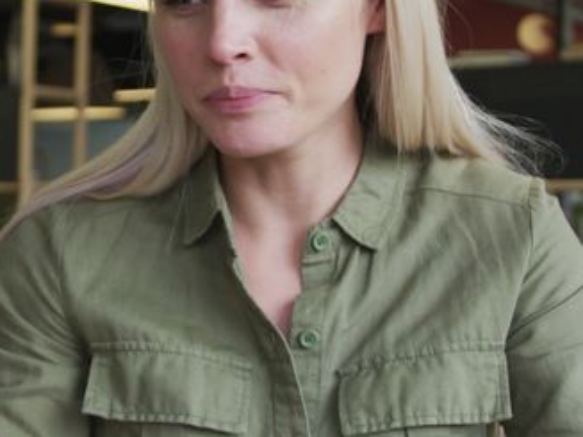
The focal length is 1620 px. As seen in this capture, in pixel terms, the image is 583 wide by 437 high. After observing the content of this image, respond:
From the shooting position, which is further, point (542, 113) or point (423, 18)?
point (542, 113)

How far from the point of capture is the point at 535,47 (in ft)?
33.8

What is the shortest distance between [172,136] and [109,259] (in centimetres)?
15

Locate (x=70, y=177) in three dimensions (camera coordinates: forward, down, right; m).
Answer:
(1.61, -0.04, -0.22)

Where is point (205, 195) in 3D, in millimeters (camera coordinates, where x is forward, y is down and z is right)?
(1576, -23, -83)

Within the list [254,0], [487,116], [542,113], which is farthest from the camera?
[542,113]

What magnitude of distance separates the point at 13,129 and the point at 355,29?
7150mm

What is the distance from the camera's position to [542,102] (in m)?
6.93

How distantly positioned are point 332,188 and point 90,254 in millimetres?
246

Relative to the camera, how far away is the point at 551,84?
270 inches

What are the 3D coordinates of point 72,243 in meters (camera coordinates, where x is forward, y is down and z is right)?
(1.56, 0.02, -0.21)

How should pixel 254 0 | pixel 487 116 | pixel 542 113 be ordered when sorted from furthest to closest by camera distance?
pixel 542 113 > pixel 487 116 > pixel 254 0

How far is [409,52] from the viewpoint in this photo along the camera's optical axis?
157 centimetres

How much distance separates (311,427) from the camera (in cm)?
147

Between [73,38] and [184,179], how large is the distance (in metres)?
13.0

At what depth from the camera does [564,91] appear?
676 centimetres

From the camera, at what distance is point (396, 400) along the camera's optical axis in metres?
1.48

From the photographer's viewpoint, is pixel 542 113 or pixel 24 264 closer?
pixel 24 264

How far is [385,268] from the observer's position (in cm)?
155

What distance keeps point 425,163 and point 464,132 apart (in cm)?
5

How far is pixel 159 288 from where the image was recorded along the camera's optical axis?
1.54 meters

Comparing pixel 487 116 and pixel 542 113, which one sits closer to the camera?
pixel 487 116

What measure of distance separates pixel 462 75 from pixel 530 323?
5614 mm
